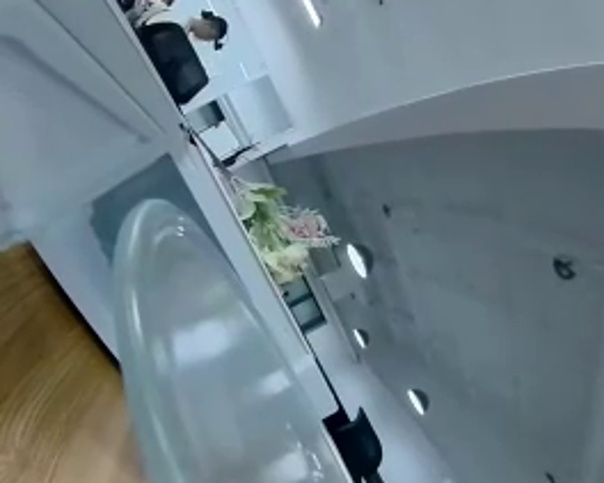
**Question:** does the camera sit more than 3 m from the point at x=355, y=220
**Answer:** yep

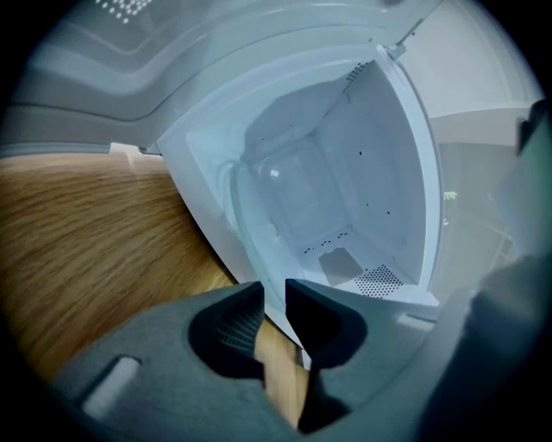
**Question:** does the camera sit more than 0.1 m from the point at x=341, y=124
**Answer:** yep

